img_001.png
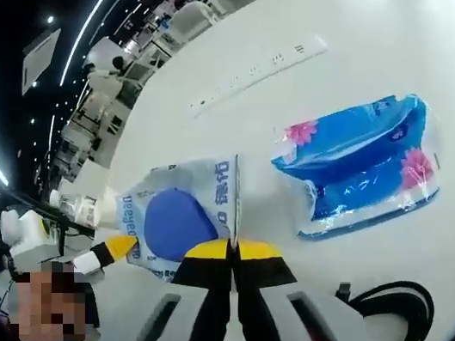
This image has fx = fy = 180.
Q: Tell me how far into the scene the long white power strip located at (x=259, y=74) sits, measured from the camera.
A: The camera is 10.1 inches from the long white power strip located at (x=259, y=74).
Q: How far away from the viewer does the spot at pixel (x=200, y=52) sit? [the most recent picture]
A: The depth is 19.4 inches.
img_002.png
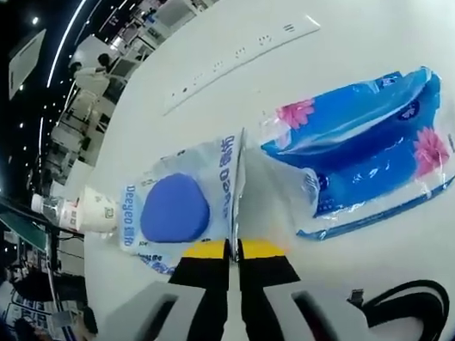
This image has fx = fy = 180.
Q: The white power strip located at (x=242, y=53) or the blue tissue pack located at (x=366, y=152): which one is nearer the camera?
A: That would be the blue tissue pack.
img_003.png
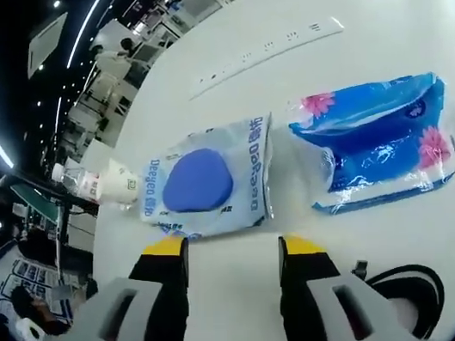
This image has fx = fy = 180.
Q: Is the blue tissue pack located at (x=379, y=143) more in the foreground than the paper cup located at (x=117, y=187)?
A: Yes.
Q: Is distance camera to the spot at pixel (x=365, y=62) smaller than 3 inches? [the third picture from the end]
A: No.
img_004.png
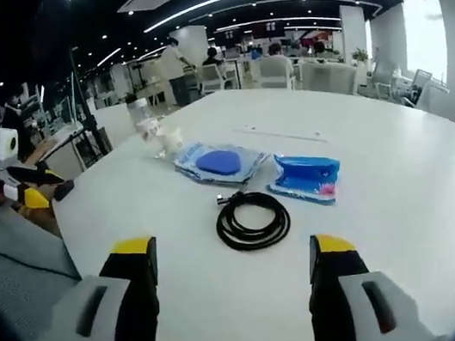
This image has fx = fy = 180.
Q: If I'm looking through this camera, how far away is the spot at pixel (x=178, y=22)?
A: About 155.8 inches from the camera.
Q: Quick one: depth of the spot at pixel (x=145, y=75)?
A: I'd estimate 192.9 inches.
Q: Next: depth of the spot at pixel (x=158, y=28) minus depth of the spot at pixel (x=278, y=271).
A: I'd say 147.0 inches.
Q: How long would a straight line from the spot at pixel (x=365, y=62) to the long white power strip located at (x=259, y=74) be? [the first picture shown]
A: 6.5 inches
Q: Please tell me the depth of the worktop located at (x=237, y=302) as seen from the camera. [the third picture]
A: Its depth is about 5.4 inches.
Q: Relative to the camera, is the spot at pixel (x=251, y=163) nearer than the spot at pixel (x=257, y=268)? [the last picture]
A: No.
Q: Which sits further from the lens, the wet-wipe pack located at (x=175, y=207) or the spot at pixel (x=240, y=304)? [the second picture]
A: The wet-wipe pack located at (x=175, y=207), it's more distant.
